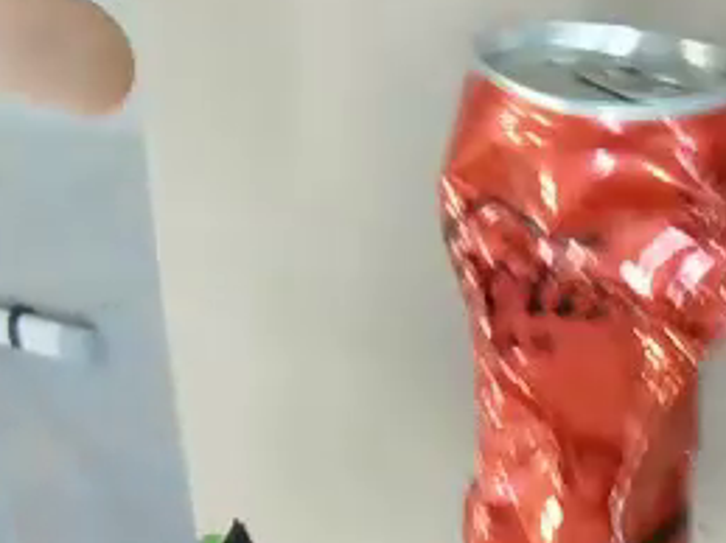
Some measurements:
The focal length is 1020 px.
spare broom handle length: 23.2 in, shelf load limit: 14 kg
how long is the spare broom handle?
23.2 in

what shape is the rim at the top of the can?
it's round, though it looks like an oval from this angle.

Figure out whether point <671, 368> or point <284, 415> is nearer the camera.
It looks like point <671, 368> is nearer.

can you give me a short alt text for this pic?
a crumpled drink can on a pale surface, with part of a grey-blue object at the left.

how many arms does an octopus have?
eight arms

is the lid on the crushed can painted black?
no, the top of the can is silver.

